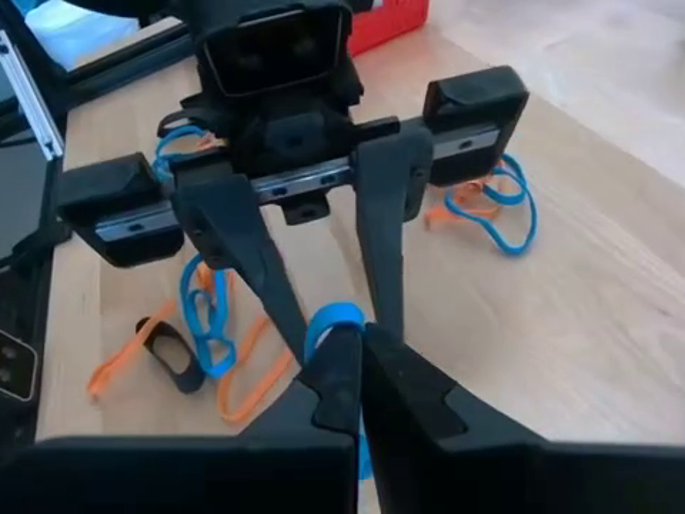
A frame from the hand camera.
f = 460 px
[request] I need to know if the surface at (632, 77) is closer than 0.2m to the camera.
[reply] nope
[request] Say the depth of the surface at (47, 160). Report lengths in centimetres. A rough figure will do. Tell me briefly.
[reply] In camera coordinates, the surface at (47, 160) has a depth of 51cm.
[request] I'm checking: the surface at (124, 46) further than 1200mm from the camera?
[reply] nope
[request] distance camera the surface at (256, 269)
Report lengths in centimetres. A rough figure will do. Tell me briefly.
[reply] From where the picture was taken, the surface at (256, 269) is about 16cm away.
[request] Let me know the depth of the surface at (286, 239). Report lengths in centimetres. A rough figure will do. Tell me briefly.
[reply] Measured from the camera, the surface at (286, 239) is 34cm away.
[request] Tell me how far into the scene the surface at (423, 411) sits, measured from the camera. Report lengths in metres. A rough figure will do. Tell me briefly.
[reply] In camera coordinates, the surface at (423, 411) has a depth of 0.07m.
